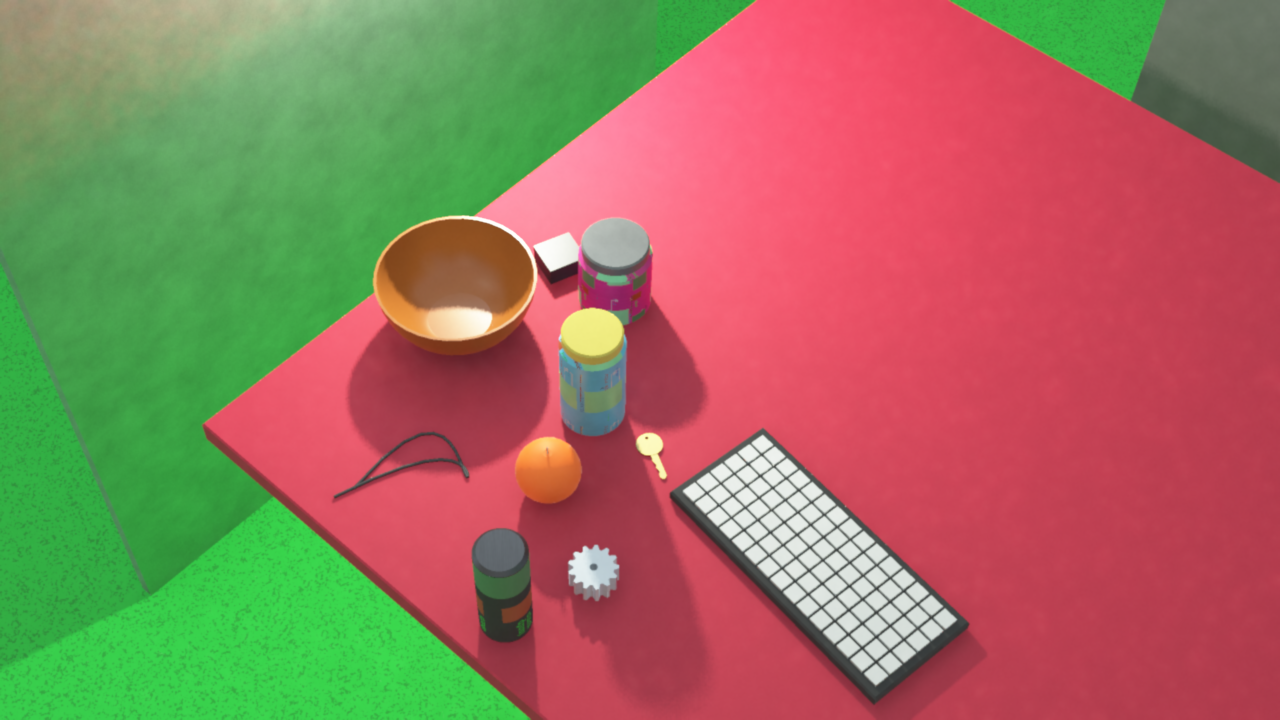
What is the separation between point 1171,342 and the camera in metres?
1.859

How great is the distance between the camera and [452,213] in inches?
99.86

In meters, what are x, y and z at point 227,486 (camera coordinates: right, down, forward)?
(-0.616, 0.189, 2.477)

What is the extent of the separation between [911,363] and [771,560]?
0.313m

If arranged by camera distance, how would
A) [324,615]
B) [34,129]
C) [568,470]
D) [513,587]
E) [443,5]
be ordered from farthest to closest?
1. [324,615]
2. [443,5]
3. [34,129]
4. [568,470]
5. [513,587]

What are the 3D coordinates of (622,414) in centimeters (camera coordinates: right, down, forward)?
(-1.9, 5.8, 176.3)

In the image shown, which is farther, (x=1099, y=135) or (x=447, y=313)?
(x=1099, y=135)

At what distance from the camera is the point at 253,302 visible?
2273 mm

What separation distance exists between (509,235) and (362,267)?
25.38 inches

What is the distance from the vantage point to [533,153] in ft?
8.601

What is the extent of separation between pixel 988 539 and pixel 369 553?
24.80 inches

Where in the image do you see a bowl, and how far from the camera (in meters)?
(455, 284), 1.879 meters

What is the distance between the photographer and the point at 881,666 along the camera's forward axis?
1.591 m

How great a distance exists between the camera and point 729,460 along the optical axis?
1.729 m

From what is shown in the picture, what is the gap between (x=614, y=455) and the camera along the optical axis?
1.750 meters

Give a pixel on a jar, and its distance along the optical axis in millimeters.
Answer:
[592, 372], 1669 millimeters

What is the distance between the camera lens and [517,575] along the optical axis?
4.981 feet

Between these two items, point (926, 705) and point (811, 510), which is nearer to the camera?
point (926, 705)

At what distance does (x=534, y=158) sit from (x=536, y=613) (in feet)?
3.775
